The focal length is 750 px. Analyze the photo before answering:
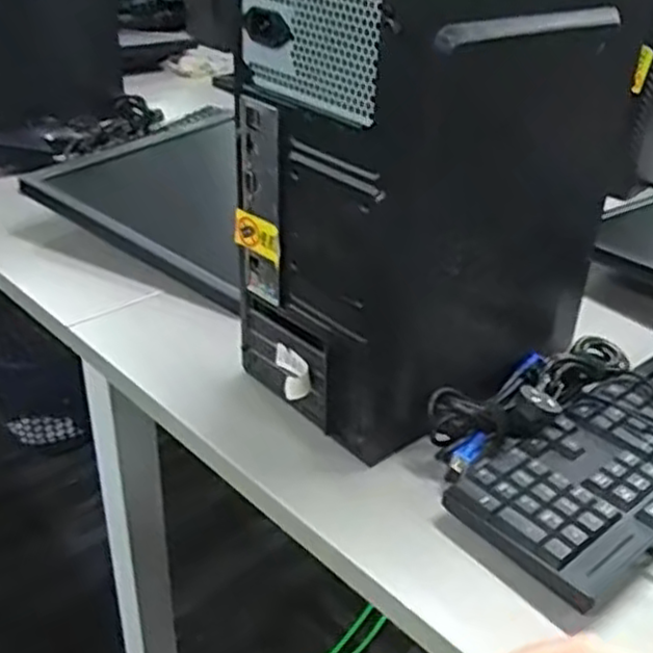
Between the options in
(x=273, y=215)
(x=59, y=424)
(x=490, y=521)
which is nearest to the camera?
(x=490, y=521)

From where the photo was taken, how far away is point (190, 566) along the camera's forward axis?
4.715ft

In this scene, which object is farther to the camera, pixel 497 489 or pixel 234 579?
pixel 234 579

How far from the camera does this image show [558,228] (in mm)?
616

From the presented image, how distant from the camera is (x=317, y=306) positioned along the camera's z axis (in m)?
0.568

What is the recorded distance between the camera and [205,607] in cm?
136.4

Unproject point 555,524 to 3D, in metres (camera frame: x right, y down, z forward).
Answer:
(0.153, 0.132, 0.495)

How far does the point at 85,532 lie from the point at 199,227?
67.3 centimetres

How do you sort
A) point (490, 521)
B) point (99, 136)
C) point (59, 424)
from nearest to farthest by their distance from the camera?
point (490, 521) < point (99, 136) < point (59, 424)

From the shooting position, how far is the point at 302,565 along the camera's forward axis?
1383mm

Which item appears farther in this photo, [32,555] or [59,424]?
[59,424]

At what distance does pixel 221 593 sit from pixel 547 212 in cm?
103.8

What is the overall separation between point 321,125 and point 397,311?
0.458ft

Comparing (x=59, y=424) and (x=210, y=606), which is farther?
(x=59, y=424)

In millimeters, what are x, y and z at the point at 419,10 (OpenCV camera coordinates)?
(52, -177, 419)

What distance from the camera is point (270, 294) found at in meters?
0.617

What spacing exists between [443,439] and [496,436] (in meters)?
0.044

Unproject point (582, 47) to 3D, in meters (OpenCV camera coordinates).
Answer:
(0.183, -0.199, 0.526)

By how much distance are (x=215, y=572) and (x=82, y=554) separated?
24.2 centimetres

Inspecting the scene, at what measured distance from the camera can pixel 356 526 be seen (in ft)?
1.830

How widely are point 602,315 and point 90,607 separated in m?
1.008

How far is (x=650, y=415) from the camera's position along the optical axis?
603mm

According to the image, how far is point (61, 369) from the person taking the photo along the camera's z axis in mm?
1696
